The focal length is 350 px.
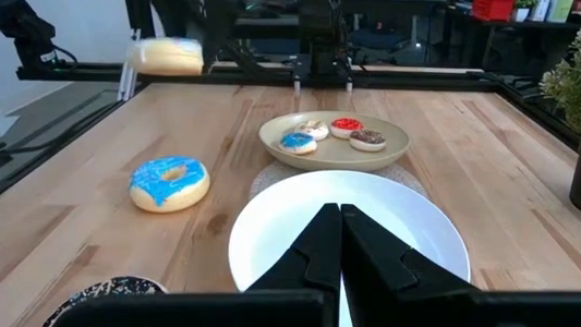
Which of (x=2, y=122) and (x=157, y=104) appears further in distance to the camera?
(x=2, y=122)

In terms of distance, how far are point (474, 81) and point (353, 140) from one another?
0.438m

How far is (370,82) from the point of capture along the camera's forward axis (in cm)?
74.0

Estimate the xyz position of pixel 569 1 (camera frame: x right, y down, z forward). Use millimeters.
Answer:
(1784, -1036, 2140)

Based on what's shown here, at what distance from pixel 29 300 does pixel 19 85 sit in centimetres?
295.0

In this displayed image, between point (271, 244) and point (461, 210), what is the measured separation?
20.8 centimetres

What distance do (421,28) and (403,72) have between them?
263.4 centimetres

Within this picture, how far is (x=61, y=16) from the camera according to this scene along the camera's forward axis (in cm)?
274.3

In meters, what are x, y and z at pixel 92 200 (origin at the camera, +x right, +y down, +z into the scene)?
(-0.214, 0.039, 0.396)

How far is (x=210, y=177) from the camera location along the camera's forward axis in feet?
1.428

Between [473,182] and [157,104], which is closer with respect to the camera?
[473,182]

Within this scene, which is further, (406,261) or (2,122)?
(2,122)

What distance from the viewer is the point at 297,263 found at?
0.068 meters

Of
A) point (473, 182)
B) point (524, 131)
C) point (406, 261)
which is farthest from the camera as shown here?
point (524, 131)

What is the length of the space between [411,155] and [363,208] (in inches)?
6.50

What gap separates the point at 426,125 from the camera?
0.570 meters

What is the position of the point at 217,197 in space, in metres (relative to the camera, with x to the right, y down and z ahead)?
(-0.080, 0.038, 0.398)

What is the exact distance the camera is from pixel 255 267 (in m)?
0.286

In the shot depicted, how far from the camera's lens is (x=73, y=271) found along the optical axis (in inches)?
12.01

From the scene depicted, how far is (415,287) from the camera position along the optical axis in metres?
0.058

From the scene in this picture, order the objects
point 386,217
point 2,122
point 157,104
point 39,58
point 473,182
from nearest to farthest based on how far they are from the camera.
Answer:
point 386,217 < point 473,182 < point 157,104 < point 39,58 < point 2,122

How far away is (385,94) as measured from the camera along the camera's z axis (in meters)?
0.711

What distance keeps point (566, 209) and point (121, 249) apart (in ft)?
1.498
